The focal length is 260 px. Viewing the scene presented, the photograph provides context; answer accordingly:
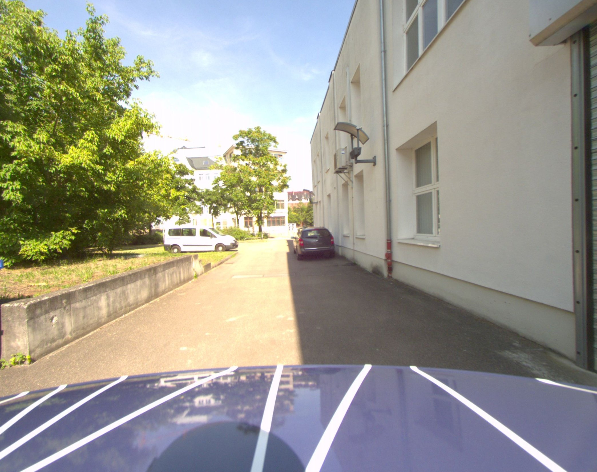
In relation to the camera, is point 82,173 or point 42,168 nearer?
point 42,168

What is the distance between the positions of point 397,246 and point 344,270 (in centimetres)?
328

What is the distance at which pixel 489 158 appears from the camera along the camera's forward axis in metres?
3.68

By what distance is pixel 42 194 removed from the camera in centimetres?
564

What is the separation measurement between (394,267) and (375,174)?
266 cm

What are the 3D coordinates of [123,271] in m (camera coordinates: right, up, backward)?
(-4.07, -0.82, -5.76)

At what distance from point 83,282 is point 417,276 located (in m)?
6.63

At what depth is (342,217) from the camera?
11910 mm

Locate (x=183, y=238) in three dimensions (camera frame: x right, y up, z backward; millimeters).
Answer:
(-7609, -181, -16610)

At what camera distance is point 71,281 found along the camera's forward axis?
474 centimetres

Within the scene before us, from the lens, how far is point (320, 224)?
19606mm

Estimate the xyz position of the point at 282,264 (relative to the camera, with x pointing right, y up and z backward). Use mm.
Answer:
(-765, -1292, -11868)

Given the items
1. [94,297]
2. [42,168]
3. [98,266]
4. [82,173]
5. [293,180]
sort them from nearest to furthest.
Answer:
1. [94,297]
2. [42,168]
3. [82,173]
4. [98,266]
5. [293,180]

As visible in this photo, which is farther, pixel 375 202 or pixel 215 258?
pixel 215 258

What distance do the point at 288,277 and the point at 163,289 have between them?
3977mm

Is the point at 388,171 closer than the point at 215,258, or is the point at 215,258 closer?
the point at 388,171

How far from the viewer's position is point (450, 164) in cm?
449

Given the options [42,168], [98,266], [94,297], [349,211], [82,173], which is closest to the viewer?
[94,297]

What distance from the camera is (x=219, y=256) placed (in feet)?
47.1

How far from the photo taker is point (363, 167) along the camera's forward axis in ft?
24.6

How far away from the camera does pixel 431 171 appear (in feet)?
19.9

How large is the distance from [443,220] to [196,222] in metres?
65.2

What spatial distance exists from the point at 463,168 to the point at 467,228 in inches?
36.1
